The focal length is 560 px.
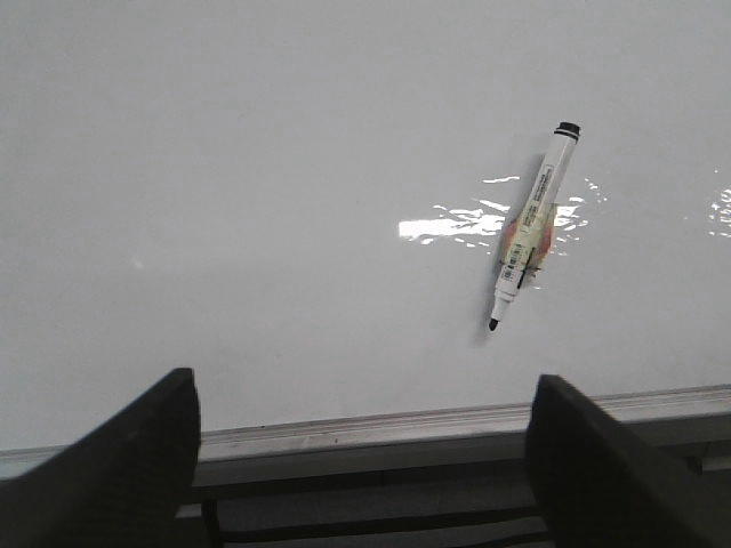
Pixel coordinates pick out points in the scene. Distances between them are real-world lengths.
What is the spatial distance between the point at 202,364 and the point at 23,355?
0.114 metres

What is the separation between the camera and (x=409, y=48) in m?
0.371

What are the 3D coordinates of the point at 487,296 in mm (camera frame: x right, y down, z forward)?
(80, 30, 372)

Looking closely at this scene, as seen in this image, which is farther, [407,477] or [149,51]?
[407,477]

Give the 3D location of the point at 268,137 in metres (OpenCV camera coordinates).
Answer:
(-0.064, -0.075, 0.370)

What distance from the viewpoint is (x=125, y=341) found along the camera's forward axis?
0.367 meters

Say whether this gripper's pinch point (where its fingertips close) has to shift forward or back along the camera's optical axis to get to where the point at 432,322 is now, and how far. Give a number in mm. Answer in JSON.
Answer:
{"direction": "forward", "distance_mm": 255}

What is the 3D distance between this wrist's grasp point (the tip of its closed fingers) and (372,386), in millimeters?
261

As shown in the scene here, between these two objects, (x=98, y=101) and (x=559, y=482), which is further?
(x=98, y=101)

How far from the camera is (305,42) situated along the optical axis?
37.1cm

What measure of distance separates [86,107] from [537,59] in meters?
0.295

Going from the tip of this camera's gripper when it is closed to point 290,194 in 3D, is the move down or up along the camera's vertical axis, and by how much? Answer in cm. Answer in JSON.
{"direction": "up", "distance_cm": 7.0}

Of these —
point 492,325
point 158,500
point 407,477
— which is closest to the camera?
point 158,500

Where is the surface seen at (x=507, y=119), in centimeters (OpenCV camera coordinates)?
(9.3, -8.7, 37.1)

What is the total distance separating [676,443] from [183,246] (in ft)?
1.274

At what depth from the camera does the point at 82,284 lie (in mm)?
367

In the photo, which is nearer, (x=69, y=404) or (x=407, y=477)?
(x=69, y=404)

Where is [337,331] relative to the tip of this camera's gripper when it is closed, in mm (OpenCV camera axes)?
(-18, 20, 253)

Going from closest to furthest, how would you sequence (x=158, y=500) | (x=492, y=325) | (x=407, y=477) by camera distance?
1. (x=158, y=500)
2. (x=492, y=325)
3. (x=407, y=477)

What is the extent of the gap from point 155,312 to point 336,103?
0.180m

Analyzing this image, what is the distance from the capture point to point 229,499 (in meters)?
0.448

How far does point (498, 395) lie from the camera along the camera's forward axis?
0.373m

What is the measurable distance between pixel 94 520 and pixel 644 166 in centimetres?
38.2

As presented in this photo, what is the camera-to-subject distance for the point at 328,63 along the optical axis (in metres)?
0.371

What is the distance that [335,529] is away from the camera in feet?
1.525

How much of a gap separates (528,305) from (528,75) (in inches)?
5.94

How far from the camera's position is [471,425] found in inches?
14.63
